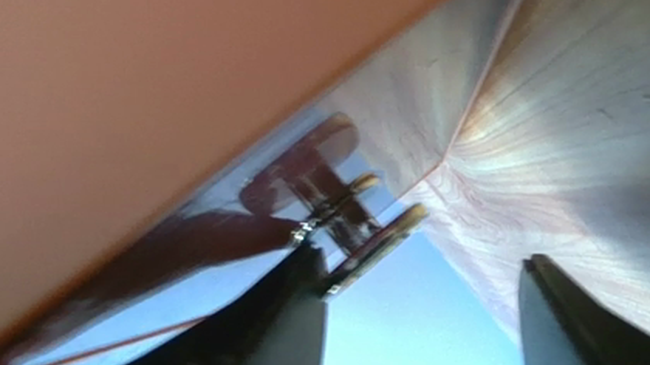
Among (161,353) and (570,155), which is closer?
(161,353)

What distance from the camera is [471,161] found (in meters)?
0.208

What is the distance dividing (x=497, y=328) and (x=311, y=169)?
25.14 inches

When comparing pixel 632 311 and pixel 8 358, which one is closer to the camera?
pixel 8 358

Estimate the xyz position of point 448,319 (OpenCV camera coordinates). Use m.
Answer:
(0.130, 0.143, 0.685)

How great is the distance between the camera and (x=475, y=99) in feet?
0.489

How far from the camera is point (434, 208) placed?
0.415 meters

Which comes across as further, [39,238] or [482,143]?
[482,143]

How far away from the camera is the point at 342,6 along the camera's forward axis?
0.216 feet

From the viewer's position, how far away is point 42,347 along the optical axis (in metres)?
0.077

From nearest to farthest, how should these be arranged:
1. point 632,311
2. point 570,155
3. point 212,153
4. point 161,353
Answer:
1. point 212,153
2. point 161,353
3. point 570,155
4. point 632,311

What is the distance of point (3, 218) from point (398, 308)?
2.108 feet

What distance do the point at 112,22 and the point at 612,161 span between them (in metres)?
0.077

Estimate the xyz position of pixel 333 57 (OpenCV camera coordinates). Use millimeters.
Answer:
(1, -12, 66)

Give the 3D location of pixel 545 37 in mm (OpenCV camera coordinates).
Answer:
(32, -21, 93)

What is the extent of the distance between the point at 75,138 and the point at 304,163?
0.091 feet

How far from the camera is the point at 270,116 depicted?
6.6cm

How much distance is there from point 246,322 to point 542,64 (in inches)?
2.35

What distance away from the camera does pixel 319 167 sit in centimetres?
9.4

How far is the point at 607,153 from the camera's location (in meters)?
0.102

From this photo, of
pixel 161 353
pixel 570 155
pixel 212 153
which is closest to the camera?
pixel 212 153

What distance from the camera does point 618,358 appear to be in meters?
0.078
